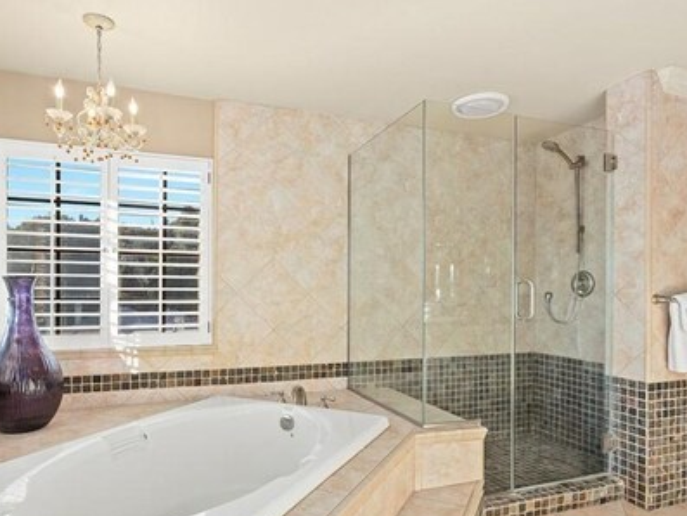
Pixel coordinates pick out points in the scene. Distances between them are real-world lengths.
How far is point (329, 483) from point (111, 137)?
163 cm

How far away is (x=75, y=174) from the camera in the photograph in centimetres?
275

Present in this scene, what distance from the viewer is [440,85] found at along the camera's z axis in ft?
9.61

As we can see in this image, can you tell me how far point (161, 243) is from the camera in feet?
9.48

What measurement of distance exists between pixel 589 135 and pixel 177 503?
2957 mm

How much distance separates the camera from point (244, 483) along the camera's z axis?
2.34 meters

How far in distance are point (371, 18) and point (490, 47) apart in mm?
647

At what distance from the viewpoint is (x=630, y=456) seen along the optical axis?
2.74 metres

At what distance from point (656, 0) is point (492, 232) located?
139 cm

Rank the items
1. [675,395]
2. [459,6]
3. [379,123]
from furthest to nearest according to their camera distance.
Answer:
[379,123]
[675,395]
[459,6]

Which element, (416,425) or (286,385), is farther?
(286,385)

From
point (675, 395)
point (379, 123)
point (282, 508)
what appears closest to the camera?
point (282, 508)

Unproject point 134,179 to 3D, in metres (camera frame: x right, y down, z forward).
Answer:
(-1.18, -0.44, 2.87)

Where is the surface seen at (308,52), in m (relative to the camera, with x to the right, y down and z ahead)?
(-0.17, -0.98, 2.52)

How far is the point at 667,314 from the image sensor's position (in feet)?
8.99

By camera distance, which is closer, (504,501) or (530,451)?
(504,501)

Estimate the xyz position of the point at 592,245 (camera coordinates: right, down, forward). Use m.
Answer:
(1.49, -0.07, 3.08)

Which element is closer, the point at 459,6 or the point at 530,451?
the point at 459,6

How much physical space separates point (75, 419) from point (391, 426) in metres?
1.56

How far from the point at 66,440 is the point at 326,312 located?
1657 mm

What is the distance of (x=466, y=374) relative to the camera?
307 centimetres

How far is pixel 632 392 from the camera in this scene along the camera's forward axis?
9.03 feet

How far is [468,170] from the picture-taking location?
3.15 metres
